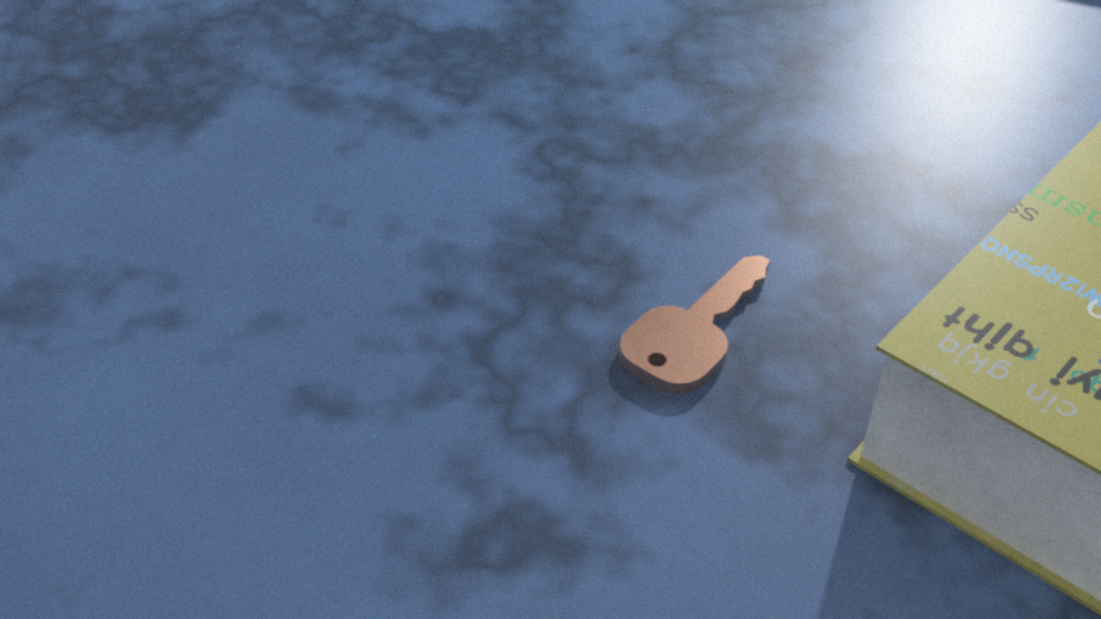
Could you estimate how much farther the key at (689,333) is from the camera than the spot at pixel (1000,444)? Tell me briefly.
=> Around 4.7 cm, I think.
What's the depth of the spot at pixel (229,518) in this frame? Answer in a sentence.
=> The camera is 25.7 cm from the spot at pixel (229,518).
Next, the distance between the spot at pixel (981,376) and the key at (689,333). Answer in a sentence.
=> It's about 6.7 cm.
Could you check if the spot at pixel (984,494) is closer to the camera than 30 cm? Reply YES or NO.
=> YES
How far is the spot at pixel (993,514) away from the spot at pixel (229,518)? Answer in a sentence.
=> That's roughly 14.1 cm.
